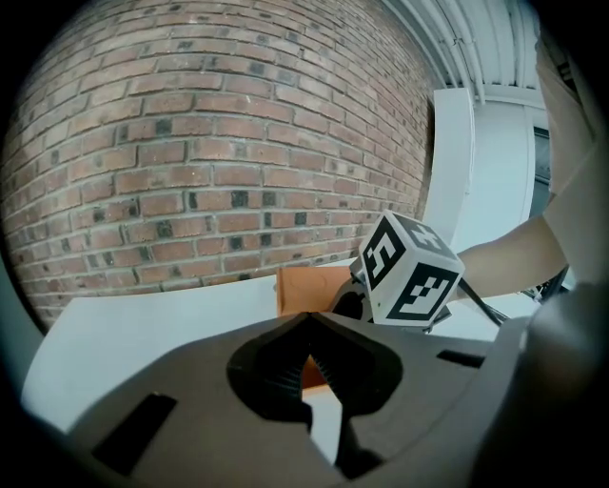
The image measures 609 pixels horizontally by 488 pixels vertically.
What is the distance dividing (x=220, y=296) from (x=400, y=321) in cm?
38.2

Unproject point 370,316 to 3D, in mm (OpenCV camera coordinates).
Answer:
(71, 80, 138)

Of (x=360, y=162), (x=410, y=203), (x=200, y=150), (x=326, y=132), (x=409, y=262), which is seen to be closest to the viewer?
(x=409, y=262)

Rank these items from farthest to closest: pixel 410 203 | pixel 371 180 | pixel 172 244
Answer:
pixel 410 203
pixel 371 180
pixel 172 244

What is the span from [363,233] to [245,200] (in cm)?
53.3

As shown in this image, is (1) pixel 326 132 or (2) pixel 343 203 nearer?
(1) pixel 326 132

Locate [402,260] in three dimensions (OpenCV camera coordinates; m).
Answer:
(0.068, 0.012, 0.090)

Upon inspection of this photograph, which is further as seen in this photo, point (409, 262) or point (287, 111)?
point (287, 111)

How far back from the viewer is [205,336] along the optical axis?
21.6cm

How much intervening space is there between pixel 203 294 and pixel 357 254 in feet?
2.117

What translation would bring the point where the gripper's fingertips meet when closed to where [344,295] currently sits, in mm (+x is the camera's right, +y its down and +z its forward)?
(52, 26, 96)

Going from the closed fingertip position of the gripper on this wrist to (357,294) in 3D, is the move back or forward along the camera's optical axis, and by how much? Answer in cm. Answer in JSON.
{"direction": "forward", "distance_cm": 7.1}

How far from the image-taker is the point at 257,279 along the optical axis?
42.3 cm

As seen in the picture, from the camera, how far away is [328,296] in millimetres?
278

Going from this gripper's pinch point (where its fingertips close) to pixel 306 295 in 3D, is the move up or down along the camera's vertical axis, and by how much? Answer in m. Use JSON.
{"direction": "down", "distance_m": 0.050}

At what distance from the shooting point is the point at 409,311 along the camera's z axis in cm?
9.5

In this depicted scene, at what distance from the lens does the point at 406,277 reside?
0.279 feet

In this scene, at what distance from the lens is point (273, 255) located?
1.467ft

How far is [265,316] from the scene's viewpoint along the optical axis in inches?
11.60

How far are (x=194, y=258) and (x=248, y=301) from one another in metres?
0.185

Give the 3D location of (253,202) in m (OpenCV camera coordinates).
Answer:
(-0.136, -0.108, 0.359)

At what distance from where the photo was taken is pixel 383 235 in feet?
0.395

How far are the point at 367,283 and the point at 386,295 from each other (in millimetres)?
30

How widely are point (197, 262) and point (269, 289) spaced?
213mm

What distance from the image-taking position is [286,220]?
16.82 inches

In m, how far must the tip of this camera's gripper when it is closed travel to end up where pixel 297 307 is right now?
0.149
